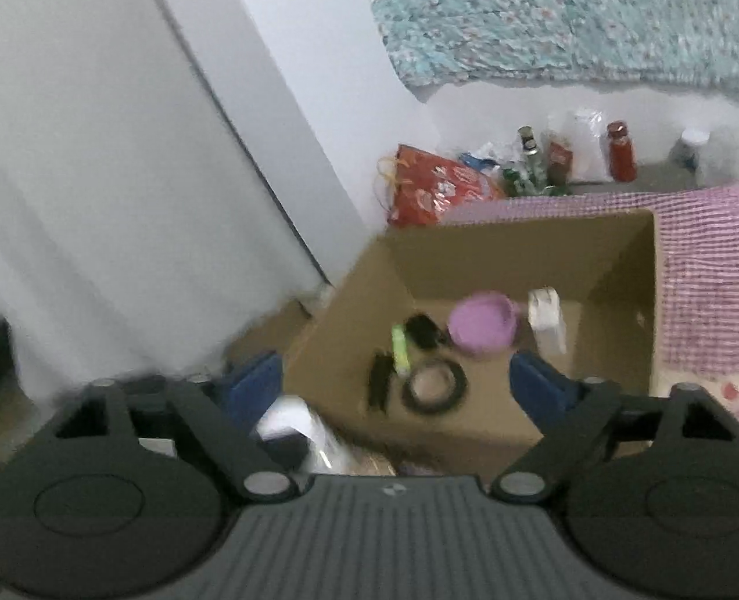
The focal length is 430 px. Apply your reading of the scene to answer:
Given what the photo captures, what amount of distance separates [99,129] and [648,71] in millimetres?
1724

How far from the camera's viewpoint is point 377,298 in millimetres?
537

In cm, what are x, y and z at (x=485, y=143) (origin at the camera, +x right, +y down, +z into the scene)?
(46.8, -62.7, 163.3)

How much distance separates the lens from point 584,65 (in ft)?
3.943

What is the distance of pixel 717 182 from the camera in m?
1.102

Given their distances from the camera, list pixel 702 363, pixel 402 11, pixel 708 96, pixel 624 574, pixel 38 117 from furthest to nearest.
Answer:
pixel 402 11 → pixel 708 96 → pixel 38 117 → pixel 702 363 → pixel 624 574

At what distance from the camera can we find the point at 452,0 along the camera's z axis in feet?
4.082

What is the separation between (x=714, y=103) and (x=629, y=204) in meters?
1.102

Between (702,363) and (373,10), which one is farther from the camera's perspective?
(373,10)

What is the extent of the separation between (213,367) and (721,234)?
1.404 m

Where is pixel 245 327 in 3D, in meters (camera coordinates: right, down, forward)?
(-0.429, 0.098, 1.465)

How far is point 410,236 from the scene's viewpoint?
0.500m

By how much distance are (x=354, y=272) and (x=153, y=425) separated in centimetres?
43.0

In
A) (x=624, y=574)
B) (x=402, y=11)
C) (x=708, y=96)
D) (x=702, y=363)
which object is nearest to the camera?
(x=624, y=574)

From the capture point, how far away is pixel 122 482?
54 millimetres

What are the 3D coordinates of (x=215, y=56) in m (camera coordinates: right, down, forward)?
(-0.479, -0.723, 1.108)

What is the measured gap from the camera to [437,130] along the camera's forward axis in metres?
1.681

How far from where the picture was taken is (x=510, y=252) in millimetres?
443

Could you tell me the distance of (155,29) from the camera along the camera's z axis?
1028mm

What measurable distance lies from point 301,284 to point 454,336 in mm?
1211

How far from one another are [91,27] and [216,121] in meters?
0.539

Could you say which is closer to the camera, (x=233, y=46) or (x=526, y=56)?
(x=233, y=46)

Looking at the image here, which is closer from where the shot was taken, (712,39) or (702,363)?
(702,363)
